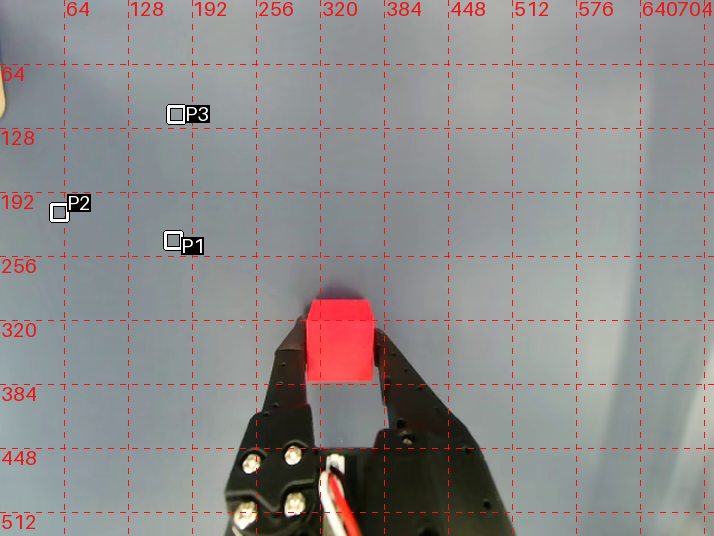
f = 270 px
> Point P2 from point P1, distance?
Around 6.2 cm.
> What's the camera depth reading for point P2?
14.4 cm or so.
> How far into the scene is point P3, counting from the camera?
Its depth is about 14.1 cm.
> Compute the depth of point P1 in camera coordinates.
I'd say 14.7 cm.
